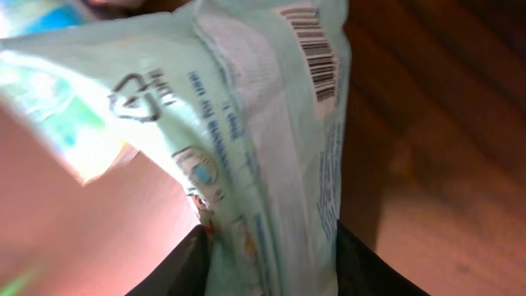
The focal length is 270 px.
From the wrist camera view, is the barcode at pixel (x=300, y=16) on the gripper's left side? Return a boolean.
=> false
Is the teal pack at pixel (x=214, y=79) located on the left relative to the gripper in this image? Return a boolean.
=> true
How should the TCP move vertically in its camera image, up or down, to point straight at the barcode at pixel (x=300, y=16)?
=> up
